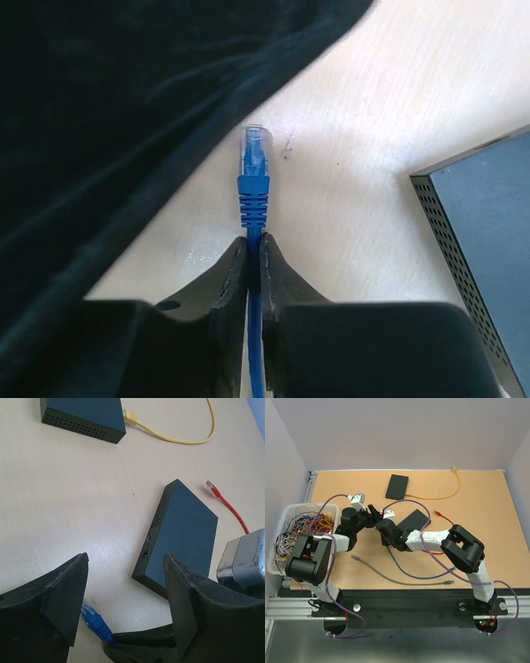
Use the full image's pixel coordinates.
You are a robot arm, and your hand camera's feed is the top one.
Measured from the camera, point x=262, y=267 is 108 millimetres away.
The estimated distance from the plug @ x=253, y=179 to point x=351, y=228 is 48 millimetres.
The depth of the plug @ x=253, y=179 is 137 millimetres.
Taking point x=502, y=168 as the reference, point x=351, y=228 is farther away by 33 millimetres.
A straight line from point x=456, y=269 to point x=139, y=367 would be 130 millimetres long.
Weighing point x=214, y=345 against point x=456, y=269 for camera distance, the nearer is point x=214, y=345.
